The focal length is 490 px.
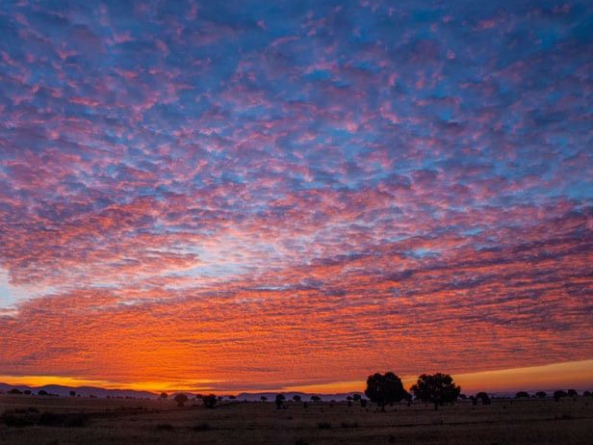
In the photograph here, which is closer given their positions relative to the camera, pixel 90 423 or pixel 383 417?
pixel 90 423

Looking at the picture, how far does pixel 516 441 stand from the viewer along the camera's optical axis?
33.5 metres

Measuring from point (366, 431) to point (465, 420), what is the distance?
22.2m

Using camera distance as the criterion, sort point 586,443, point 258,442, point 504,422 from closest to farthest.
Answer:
point 586,443, point 258,442, point 504,422

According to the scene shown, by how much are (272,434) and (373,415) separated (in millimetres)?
41238

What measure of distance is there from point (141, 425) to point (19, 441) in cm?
2235

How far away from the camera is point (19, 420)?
55.2 m

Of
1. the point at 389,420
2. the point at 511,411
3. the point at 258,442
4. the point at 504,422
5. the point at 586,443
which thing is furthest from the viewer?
the point at 511,411

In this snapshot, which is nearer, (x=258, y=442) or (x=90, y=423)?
(x=258, y=442)

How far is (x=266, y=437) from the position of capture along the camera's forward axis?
40.8 metres

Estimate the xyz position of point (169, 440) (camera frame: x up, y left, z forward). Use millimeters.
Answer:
(-17161, 9968, 38141)

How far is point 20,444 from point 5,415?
34684 mm

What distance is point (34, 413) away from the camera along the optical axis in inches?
2872

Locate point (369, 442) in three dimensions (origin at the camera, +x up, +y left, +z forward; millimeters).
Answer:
(-15639, -5080, 35463)

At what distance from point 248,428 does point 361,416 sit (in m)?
29.5

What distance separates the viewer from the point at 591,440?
32.0m

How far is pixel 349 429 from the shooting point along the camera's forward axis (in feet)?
163

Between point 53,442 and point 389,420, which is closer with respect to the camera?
point 53,442

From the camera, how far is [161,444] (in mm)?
35390

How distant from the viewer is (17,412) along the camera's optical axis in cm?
7019

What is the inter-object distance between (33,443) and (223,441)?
45.4 feet

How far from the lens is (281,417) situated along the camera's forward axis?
7623 cm

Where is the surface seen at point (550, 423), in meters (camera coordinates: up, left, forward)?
(-19.51, -24.42, 49.72)
